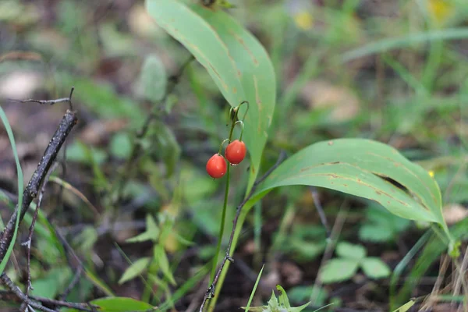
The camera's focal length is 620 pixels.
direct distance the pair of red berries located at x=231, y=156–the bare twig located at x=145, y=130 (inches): 3
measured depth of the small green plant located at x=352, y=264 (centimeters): 31
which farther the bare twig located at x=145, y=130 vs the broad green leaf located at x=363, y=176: bare twig
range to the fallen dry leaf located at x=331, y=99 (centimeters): 47
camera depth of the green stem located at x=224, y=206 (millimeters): 256
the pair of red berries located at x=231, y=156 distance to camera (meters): 0.25
